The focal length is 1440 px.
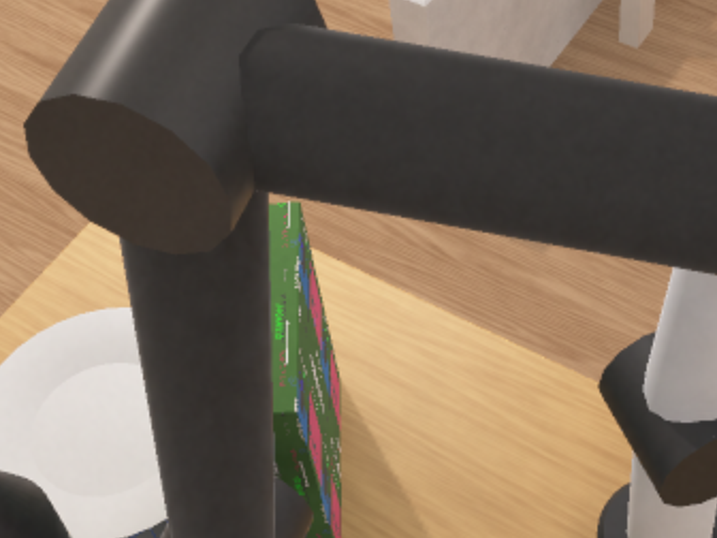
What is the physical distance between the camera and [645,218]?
44.8cm

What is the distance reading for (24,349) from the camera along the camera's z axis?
109.3 centimetres

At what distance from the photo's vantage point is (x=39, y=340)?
1.097 m

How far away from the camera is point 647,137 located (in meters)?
0.445

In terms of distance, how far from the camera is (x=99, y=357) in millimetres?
1092

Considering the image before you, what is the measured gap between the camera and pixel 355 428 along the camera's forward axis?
1035 millimetres
